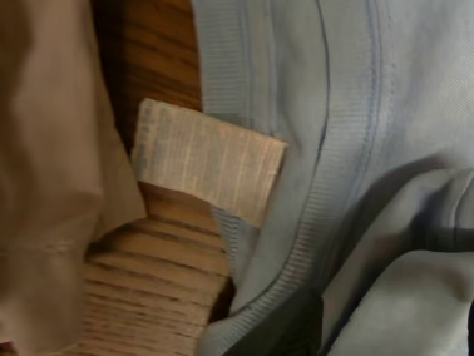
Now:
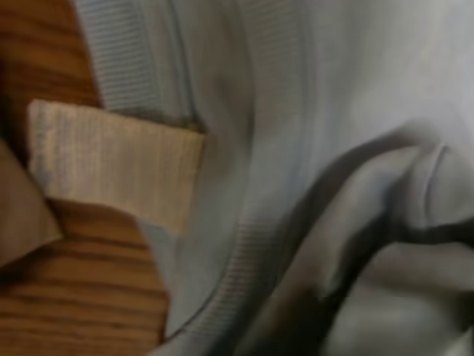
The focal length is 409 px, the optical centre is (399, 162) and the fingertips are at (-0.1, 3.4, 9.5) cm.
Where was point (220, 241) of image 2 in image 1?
[287, 233]
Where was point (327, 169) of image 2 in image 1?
[379, 181]
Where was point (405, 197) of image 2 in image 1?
[441, 207]
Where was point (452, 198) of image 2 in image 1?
out of view
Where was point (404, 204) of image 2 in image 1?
[439, 213]
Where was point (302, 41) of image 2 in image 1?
[375, 75]
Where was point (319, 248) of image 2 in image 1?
[366, 249]
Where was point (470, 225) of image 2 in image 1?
out of view
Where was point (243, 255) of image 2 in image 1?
[303, 248]
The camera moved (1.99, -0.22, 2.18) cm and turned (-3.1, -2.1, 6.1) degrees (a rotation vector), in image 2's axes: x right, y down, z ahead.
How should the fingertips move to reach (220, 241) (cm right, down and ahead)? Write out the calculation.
Same point in image 1: (287, 233)
Lens distortion: small
Without the rotation = (287, 233) rotated by (3.1, 2.1, -6.1) degrees = (311, 220)
Shift in x = 311 - 220 = 91 px
Pixels from centre = 311 - 399 = -88 px
Depth = (focal length * move right - pixels from centre * move ahead) / shift = (409 * 1.99 - (-88) * 2.18) / 91 = (813.91 - (-191.84)) / 91 = 1005.75 / 91 = 11.1 cm
Right of the camera = (x - centre x) * depth / focal length = (220 - 399) * 11.1 / 409 = -4.9 cm
Down from the camera = (y - centre y) * depth / focal length = (241 - 162) * 11.1 / 409 = 2.1 cm
Offset = (right, down, depth) - fingertips = (-4.9, 2.1, 11.1) - (-0.1, 3.4, 9.5) = (-4.8, -1.3, 1.6) cm
Would closing now pinch that exact spot? no
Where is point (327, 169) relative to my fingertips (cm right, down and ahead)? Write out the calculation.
Same point in image 1: (379, 181)
Lens distortion: small
Without the rotation = (379, 181) rotated by (3.1, 2.1, -6.1) degrees = (395, 160)
Shift in x = 395 - 327 = 68 px
Pixels from centre = 395 - 399 = -4 px
Depth = (focal length * move right - pixels from centre * move ahead) / shift = (409 * 1.99 - (-4) * 2.18) / 68 = (813.91 - (-8.72)) / 68 = 822.63 / 68 = 12.1 cm
Right of the camera = (x - centre x) * depth / focal length = (327 - 399) * 12.1 / 409 = -2.1 cm
Down from the camera = (y - centre y) * depth / focal length = (169 - 162) * 12.1 / 409 = 0.2 cm
Offset = (right, down, depth) - fingertips = (-2.1, 0.2, 12.1) - (-0.1, 3.4, 9.5) = (-2.0, -3.2, 2.6) cm
Would closing now pinch that exact spot? no
